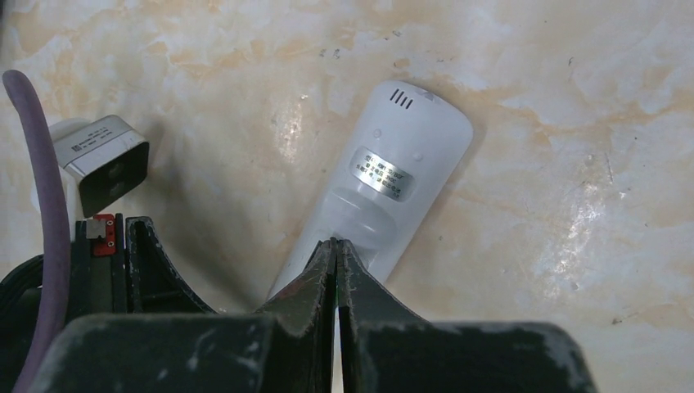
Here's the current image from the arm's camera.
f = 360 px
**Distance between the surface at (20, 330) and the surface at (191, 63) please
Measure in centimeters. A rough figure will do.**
The distance is about 14 centimeters.

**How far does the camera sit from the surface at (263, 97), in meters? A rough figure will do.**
0.18 meters, roughly.

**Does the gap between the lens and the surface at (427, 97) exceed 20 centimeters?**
No.

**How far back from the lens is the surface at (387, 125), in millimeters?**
The surface at (387, 125) sits about 143 millimeters away.

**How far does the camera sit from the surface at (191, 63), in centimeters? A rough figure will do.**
Its depth is about 19 centimeters.

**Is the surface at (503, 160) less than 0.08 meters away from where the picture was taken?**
No.

